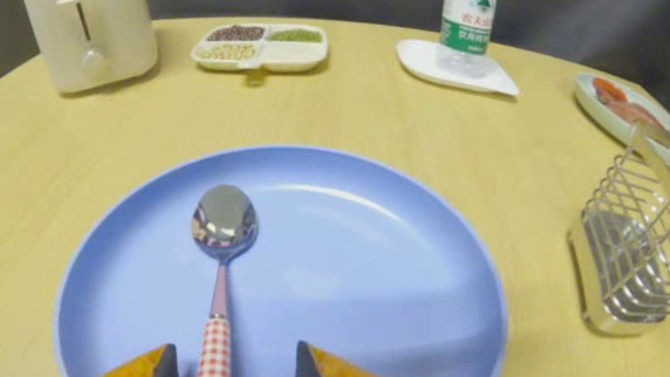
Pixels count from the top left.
closer: the plate seen at (x=375, y=279) or the spot at (x=285, y=165) = the plate seen at (x=375, y=279)
direct distance the spot at (x=250, y=87)–the spot at (x=419, y=158) = 19.2 cm
the spot at (x=341, y=207) / the plate seen at (x=375, y=279) distance = 5.6 cm
the spot at (x=250, y=87) camera distance = 37.1 cm
Euclidean the spot at (x=285, y=165)–the spot at (x=298, y=96) = 15.2 cm
